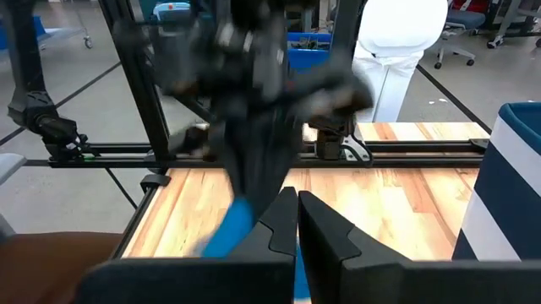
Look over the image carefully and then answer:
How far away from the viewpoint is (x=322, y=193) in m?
0.539

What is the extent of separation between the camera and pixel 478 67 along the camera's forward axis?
2.855 metres

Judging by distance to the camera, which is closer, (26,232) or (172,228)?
(172,228)

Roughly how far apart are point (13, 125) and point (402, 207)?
10.080 ft

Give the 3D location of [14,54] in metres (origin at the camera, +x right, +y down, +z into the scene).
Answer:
(-0.504, -0.195, 0.533)

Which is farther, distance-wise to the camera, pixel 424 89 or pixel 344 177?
pixel 424 89

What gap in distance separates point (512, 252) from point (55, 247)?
0.791 meters

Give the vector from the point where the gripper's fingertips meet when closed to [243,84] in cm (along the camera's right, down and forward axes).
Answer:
(-3.2, -7.1, 9.5)

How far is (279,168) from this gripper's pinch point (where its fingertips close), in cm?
10.5

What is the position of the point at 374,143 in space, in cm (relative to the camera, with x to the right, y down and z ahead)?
(23.6, -2.3, 63.2)

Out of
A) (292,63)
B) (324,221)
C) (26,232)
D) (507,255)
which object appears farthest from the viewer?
(292,63)

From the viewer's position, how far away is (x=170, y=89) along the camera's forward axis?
186 mm

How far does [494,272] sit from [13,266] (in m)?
0.801

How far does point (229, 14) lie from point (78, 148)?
61.3cm

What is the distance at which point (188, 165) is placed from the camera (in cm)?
61.7

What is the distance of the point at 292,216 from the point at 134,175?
1776mm

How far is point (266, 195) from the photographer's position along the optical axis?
8.09 inches

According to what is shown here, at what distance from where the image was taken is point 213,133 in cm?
21.8

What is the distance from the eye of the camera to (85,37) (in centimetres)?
403.6

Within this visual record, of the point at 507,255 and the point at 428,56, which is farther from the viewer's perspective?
the point at 428,56

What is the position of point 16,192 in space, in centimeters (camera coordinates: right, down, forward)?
(-156.4, 23.4, 166.3)

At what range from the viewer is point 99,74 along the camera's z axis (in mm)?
3125

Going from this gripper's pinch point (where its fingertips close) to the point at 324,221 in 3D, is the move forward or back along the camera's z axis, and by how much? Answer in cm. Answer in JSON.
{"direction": "back", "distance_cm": 3.3}

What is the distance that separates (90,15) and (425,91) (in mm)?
6244

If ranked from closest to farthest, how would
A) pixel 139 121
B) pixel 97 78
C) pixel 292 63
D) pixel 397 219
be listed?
pixel 397 219, pixel 292 63, pixel 139 121, pixel 97 78

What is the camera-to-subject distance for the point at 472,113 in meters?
2.126

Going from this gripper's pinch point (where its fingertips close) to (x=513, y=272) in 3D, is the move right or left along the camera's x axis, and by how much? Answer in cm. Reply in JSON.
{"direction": "right", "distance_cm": 2.1}
